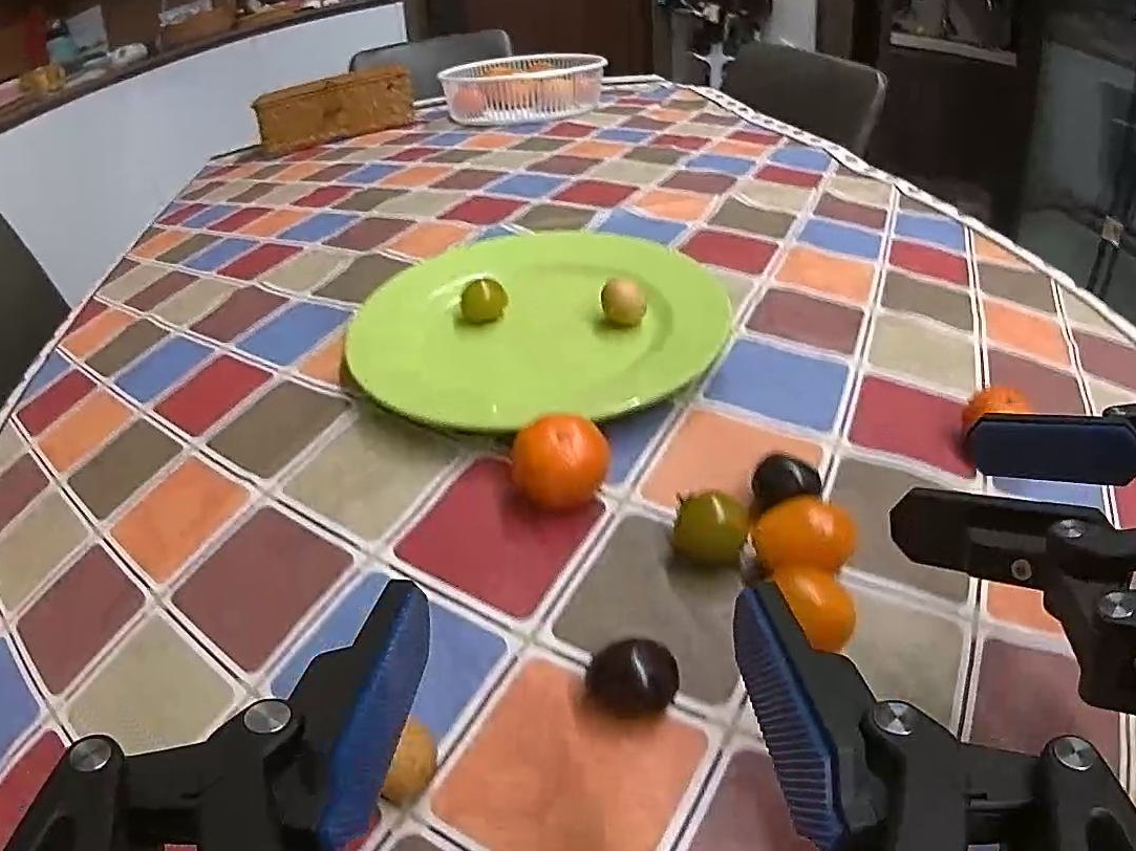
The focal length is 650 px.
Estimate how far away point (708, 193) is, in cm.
57.5
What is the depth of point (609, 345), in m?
0.362
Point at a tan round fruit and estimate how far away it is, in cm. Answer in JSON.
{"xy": [410, 773], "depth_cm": 16.8}
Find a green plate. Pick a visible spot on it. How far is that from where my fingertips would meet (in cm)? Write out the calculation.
Where the fingertips would meet: at (581, 597), depth ~ 13.1 cm
Green plate: at (550, 353), depth ~ 35.9 cm
Forward = object depth - fingertip depth = 35.9 - 13.1 = 22.8 cm
Right of the fingertips ~ -1.8 cm
Down from the fingertips ~ -7.7 cm
Distance = sqrt(forward**2 + right**2 + down**2) = sqrt(22.8**2 + (-1.8)**2 + (-7.7)**2) = 24.1 cm
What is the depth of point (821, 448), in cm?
29.2
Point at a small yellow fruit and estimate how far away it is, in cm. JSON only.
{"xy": [620, 301], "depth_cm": 36.8}
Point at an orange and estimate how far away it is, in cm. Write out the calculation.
Pixel: (562, 457)
Edge pixels: (511, 462), (609, 462)
Span in the image = 609 - 511 = 98 px
Physical span ~ 4.0 cm
Distance = focal length * physical span / span in the image = 650 * 4.0 / 98 = 26.5 cm
